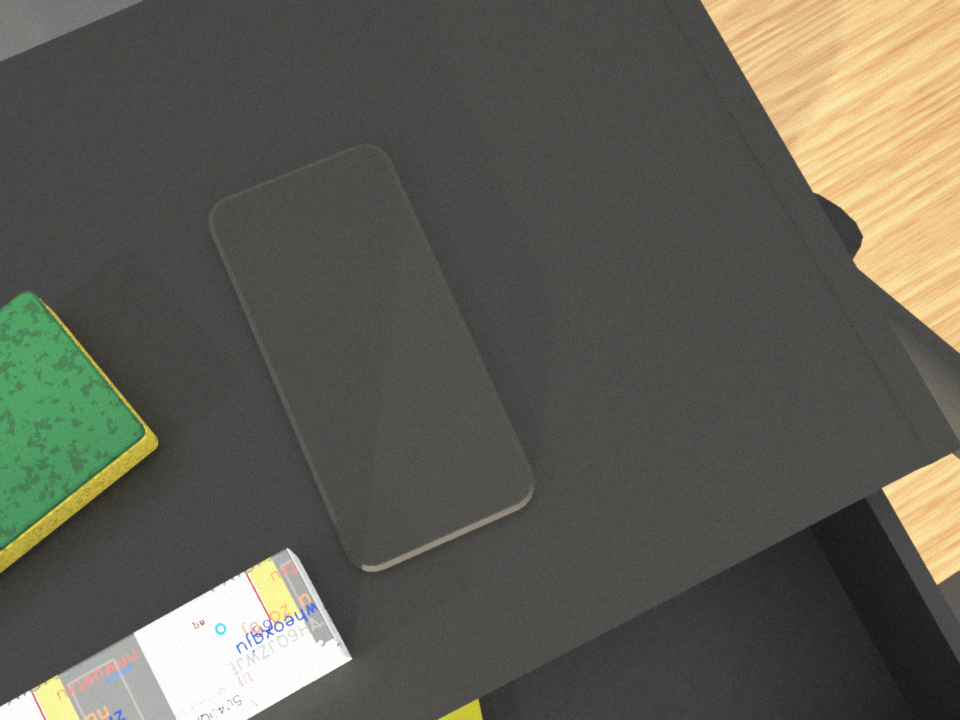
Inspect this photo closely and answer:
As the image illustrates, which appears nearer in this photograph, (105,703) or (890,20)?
(105,703)

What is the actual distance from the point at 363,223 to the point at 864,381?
0.205 meters

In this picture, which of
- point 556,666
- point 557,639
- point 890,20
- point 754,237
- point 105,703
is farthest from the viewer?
point 890,20

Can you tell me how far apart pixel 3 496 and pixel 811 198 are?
0.329 metres

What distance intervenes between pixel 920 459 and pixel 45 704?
332 mm

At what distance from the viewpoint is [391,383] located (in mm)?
506

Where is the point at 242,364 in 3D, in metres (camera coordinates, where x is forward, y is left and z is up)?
(0.514, 0.092, -0.002)

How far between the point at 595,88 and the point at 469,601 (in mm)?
214

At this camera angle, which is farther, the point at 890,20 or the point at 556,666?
the point at 890,20

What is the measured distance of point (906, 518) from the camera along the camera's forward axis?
1177 millimetres

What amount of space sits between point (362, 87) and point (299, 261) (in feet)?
0.264

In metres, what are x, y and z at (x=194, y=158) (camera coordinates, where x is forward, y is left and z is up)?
(0.533, 0.114, 0.081)

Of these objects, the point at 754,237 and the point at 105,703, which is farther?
the point at 754,237

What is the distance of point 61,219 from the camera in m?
0.525

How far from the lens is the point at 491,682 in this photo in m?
0.490

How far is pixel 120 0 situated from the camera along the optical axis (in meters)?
1.920

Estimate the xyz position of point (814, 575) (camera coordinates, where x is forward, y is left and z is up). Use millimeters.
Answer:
(629, -158, -102)

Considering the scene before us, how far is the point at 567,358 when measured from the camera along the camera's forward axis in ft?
1.705

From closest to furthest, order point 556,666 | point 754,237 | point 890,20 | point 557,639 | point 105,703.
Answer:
point 105,703 < point 557,639 < point 754,237 < point 556,666 < point 890,20

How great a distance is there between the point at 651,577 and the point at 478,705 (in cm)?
13.5

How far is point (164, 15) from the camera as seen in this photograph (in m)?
0.547

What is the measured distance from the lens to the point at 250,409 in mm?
510

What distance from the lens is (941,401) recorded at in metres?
0.732
